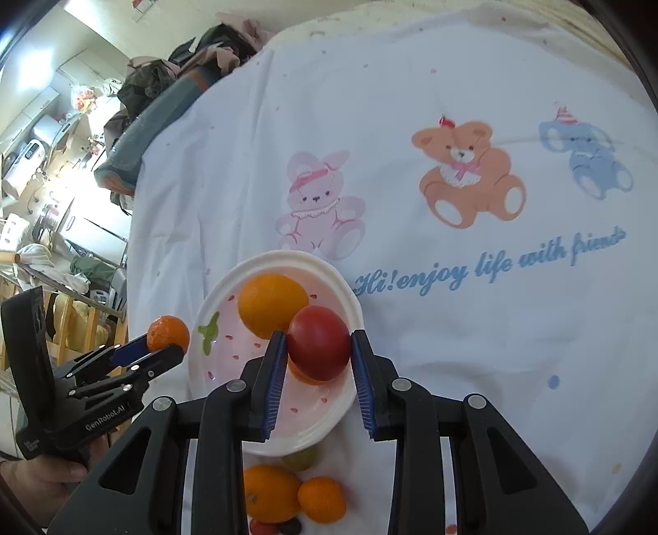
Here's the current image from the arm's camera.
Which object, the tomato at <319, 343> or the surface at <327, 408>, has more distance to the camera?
the surface at <327, 408>
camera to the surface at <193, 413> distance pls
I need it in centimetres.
6.6 cm
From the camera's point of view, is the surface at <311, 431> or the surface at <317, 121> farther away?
the surface at <317, 121>
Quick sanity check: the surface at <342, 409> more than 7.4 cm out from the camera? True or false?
true
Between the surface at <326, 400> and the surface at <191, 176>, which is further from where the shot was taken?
the surface at <191, 176>
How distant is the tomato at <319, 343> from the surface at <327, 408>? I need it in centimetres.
10.8 cm
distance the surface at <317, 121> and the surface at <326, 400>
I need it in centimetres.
35.3 cm
